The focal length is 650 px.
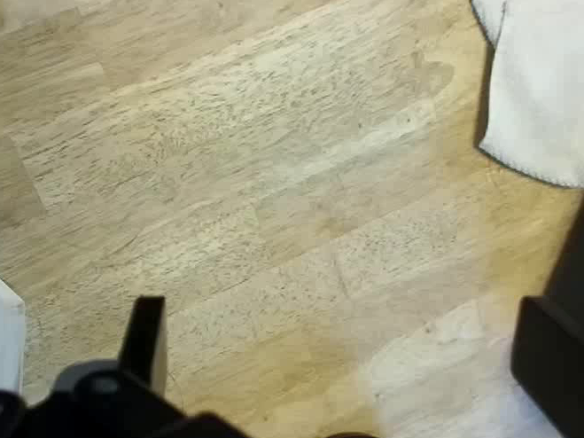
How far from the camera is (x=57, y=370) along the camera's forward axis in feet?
1.715

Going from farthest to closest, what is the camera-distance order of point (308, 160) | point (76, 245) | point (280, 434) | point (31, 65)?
point (280, 434)
point (308, 160)
point (76, 245)
point (31, 65)

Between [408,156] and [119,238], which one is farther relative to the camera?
[408,156]

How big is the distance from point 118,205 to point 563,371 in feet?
1.355

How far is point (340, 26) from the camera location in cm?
53.4

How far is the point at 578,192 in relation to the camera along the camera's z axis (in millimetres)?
676

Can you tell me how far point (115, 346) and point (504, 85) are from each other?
0.410 meters

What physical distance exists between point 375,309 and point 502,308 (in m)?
0.145

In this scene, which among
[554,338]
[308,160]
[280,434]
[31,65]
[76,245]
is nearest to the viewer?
[554,338]

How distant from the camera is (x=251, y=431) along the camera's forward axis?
0.612 meters

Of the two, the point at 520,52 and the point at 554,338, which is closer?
the point at 554,338

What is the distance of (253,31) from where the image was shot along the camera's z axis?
0.508 metres

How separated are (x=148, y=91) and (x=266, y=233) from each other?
157 millimetres

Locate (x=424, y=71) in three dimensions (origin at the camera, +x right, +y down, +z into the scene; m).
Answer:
(0.111, -0.126, 0.574)

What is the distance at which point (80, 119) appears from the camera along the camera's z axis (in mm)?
476

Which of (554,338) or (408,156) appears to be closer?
(554,338)

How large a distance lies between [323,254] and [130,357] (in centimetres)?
46.7

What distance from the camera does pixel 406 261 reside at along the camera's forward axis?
2.045 ft

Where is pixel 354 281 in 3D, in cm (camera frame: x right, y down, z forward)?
(5.6, 5.8, 60.8)

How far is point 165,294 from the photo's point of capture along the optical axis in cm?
54.1

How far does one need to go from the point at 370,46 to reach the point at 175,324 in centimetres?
28.5

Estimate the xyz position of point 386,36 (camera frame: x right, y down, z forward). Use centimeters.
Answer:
(7.7, -15.0, 55.2)

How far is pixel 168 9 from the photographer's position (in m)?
0.480
